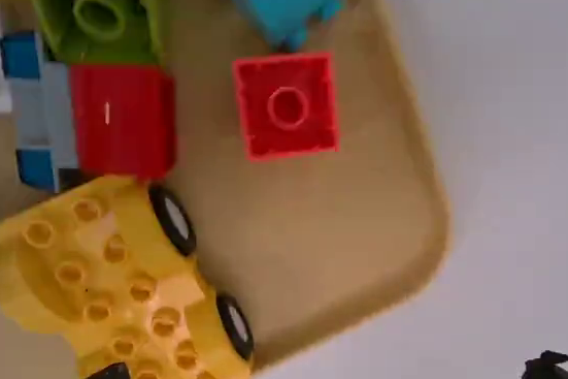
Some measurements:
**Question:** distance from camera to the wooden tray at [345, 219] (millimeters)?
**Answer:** around 172 millimeters

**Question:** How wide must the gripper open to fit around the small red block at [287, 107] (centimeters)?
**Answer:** around 3.1 centimeters

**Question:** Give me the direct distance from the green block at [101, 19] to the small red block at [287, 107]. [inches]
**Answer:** around 2.4 inches

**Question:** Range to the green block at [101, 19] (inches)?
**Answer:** around 4.7 inches

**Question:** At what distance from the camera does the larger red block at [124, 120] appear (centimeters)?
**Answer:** around 12.2 centimeters

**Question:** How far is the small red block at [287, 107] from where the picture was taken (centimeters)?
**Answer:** around 13.4 centimeters

